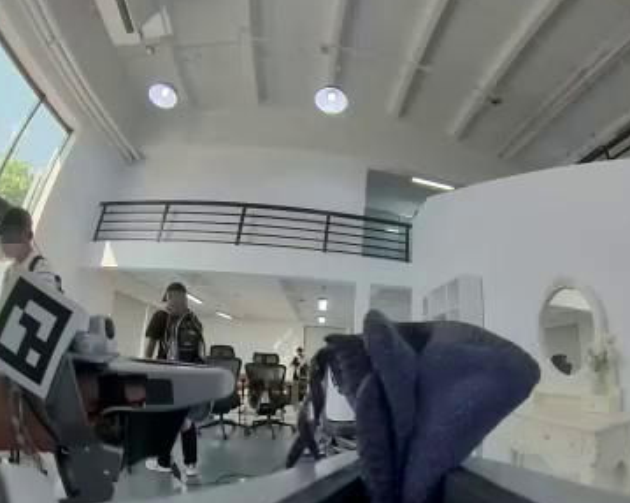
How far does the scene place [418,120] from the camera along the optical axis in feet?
17.76

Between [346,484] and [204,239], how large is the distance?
5.12 meters

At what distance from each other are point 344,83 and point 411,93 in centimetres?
131.1

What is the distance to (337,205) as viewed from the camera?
4968mm

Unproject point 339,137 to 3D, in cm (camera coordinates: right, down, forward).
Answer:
(40.5, -230.1, 537.4)

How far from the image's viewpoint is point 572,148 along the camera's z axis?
4097mm

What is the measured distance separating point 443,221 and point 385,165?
2248 mm

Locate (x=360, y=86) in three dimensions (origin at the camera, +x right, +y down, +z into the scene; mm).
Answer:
(707, -3297, 5039)

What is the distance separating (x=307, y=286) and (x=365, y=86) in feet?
13.37

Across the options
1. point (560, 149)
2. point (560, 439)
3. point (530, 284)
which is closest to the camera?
point (560, 439)

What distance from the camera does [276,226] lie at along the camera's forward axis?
4.79 meters

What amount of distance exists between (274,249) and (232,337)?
11.458 ft

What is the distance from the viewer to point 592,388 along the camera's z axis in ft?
2.38

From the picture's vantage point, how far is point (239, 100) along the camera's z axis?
5.43 m

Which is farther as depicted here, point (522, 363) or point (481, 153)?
point (481, 153)

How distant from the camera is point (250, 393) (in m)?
3.12

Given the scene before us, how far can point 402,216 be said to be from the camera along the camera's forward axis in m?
5.58

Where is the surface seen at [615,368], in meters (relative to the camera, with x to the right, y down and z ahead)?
(1.509, 0.531, 0.677)

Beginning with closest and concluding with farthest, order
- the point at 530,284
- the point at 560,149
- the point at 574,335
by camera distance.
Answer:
the point at 574,335 → the point at 530,284 → the point at 560,149

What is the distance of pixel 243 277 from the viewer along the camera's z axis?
4751mm

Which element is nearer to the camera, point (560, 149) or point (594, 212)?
point (594, 212)

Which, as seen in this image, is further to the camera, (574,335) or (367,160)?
(367,160)

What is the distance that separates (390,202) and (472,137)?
2453 mm
